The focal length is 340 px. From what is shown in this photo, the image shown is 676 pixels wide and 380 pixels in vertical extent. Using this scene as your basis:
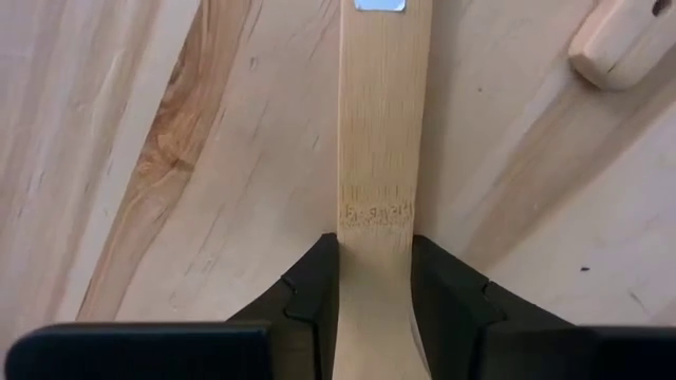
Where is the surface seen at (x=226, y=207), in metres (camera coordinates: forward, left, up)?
(0.100, 0.033, -0.004)

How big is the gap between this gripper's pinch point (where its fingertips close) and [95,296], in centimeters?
9.3

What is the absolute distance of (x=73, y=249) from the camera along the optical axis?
10.5 centimetres

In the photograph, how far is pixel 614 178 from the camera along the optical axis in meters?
0.100

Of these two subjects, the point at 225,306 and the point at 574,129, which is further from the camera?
the point at 225,306

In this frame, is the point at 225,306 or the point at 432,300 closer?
the point at 432,300

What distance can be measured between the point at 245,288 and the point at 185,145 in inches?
1.97

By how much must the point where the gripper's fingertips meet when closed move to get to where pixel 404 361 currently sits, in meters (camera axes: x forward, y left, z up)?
(0.001, -0.011, -0.036)

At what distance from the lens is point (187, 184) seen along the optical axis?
0.097m

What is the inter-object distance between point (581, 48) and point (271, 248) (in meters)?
0.100

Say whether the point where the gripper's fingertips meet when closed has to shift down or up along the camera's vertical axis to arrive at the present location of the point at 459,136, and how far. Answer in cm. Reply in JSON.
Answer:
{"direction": "up", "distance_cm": 3.5}

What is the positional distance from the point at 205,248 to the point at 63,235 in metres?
0.043

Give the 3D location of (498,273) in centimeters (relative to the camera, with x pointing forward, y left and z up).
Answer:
(11.2, -5.2, -2.7)

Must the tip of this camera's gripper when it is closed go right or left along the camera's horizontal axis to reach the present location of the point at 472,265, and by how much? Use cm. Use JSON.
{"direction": "right", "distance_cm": 3.3}

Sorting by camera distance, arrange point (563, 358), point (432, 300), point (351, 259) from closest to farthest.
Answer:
point (563, 358) < point (432, 300) < point (351, 259)

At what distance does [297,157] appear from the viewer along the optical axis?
0.095 metres

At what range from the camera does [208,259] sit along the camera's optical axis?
108mm

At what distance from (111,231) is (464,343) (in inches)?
4.00

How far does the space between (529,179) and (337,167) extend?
0.056 meters

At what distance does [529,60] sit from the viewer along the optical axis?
86 mm

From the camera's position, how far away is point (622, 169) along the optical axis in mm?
99

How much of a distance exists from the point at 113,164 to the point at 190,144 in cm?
2.3

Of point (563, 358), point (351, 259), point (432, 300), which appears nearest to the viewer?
point (563, 358)

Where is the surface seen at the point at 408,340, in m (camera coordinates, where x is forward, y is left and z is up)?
(0.108, -0.021, -0.047)

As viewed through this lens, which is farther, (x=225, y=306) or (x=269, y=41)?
(x=225, y=306)

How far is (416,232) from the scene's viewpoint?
0.105 metres

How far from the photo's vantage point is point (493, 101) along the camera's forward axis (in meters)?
0.090
